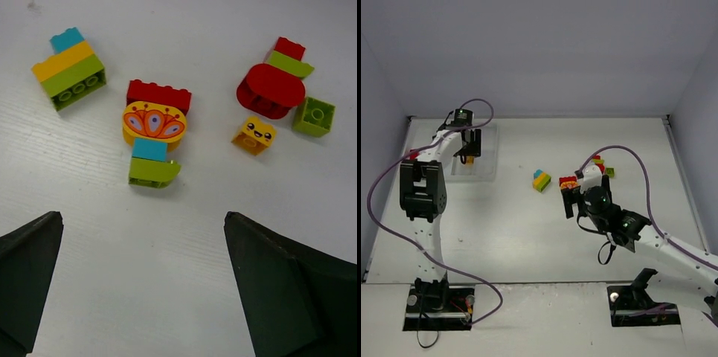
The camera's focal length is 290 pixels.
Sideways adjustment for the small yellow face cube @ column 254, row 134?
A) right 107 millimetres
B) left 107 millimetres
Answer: A
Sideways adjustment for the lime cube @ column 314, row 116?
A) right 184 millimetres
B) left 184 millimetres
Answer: A
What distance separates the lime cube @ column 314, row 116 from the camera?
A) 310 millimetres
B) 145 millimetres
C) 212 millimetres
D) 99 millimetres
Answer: A
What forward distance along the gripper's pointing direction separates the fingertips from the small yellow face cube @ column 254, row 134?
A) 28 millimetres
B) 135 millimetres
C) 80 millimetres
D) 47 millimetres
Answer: B
